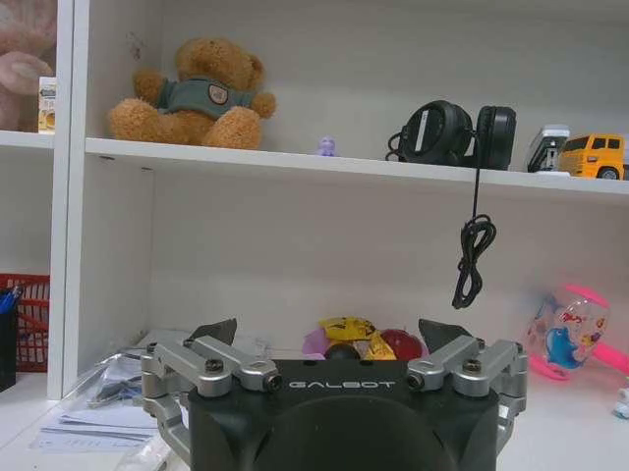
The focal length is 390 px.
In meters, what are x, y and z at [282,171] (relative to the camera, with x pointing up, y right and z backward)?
(0.097, -0.039, -0.553)

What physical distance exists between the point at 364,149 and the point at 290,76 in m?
0.194

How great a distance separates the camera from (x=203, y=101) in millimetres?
588

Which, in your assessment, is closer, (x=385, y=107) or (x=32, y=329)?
(x=32, y=329)

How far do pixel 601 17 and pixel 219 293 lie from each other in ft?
2.865

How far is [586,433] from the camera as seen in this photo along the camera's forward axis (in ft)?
1.709

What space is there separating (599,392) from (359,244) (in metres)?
0.477

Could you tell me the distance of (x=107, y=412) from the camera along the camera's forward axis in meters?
0.462

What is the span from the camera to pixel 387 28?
0.709 meters

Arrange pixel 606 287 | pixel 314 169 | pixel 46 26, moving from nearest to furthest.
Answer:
pixel 314 169 → pixel 46 26 → pixel 606 287

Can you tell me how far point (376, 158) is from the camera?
0.731 meters

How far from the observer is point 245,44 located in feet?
2.322

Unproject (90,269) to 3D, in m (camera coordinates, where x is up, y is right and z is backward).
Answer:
(-0.041, -0.298, -0.522)

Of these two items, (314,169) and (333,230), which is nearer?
(314,169)

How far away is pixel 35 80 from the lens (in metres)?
0.589

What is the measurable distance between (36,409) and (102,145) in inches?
13.63

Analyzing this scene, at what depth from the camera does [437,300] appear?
0.755 metres

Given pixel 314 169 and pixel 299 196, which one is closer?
pixel 314 169

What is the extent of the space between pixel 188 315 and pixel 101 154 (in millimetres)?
365

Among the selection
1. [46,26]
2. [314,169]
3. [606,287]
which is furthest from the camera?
[606,287]

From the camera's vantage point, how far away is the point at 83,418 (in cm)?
44.8

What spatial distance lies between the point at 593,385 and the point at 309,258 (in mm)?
552

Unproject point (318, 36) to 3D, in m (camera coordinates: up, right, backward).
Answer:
(0.376, 0.017, -0.709)
